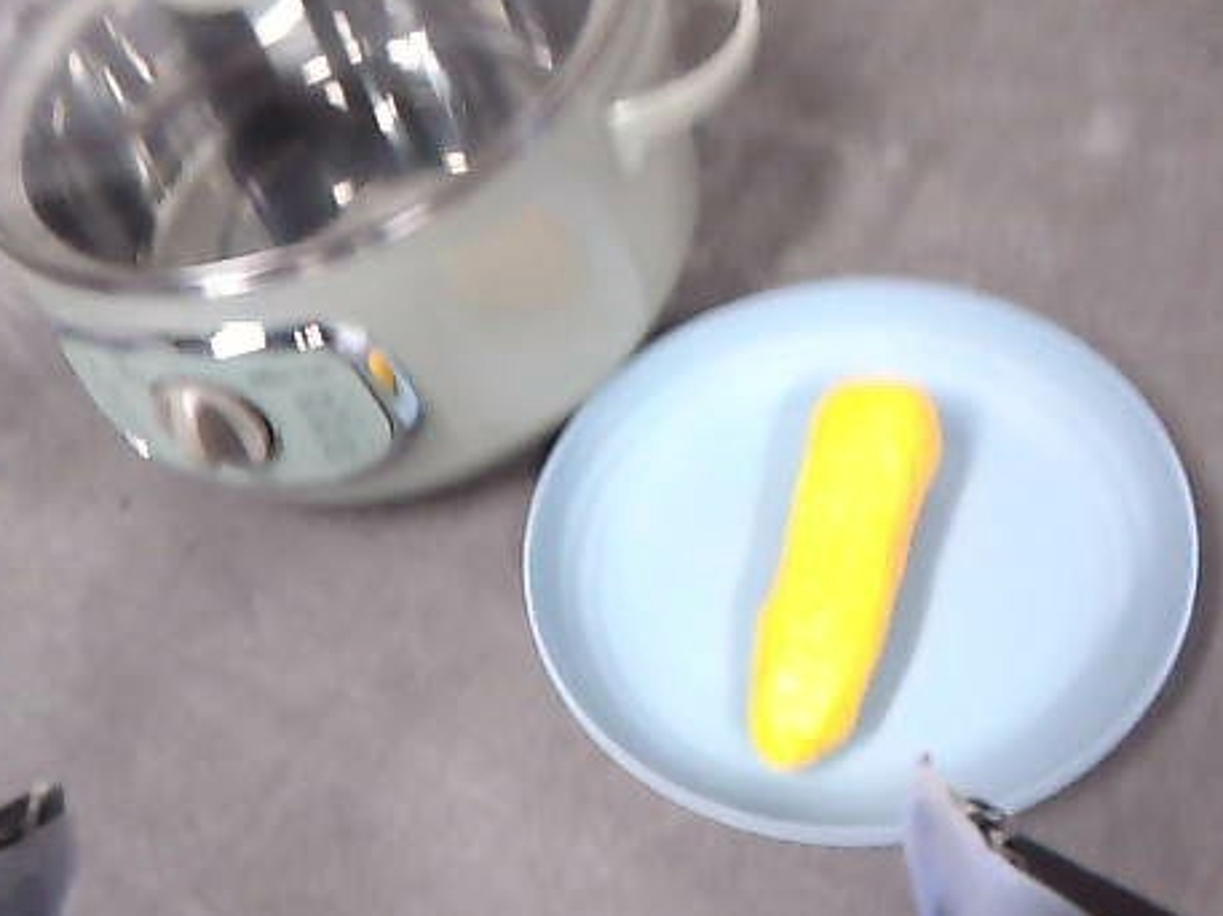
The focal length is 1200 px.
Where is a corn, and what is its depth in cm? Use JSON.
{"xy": [841, 574], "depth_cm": 35.5}
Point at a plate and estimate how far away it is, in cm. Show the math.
Location: (1069, 510)
Endpoints: (523, 562), (1200, 562)
Span in pixels = 1200 - 523 = 677 px
True span ≈ 19.9 cm
Depth = focal length · true span / span in pixels = 1200 · 19.9 / 677 = 35.3 cm
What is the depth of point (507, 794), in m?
0.387
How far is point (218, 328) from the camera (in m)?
0.339
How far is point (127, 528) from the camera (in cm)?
48.5
